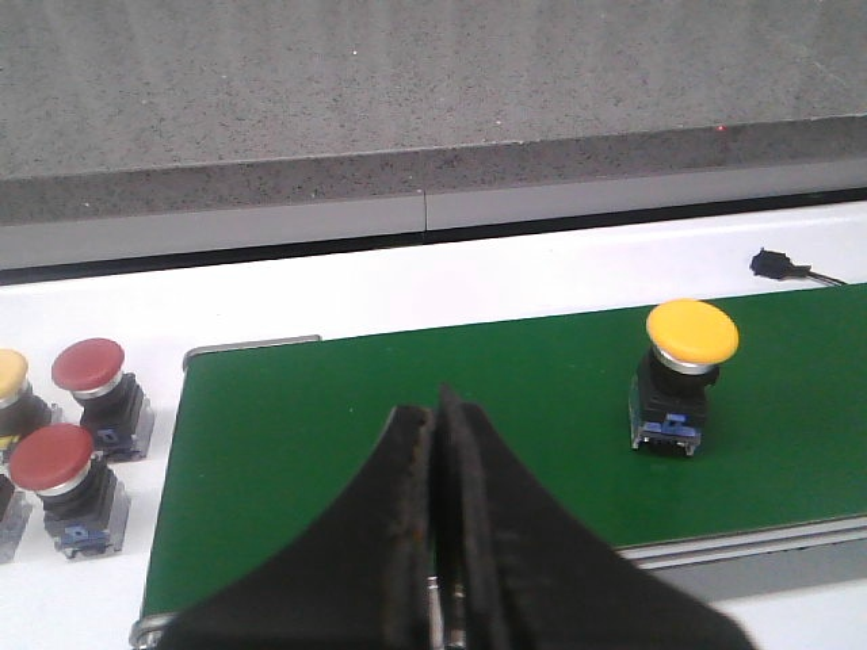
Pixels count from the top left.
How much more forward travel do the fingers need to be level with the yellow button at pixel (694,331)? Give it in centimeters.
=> 18.9 centimeters along the approach axis.
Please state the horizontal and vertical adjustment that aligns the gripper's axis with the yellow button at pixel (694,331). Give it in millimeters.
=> Go 124 millimeters right and 53 millimeters down.
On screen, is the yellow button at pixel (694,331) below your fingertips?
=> No.
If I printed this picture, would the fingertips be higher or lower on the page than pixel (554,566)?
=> The fingertips are higher in the picture.
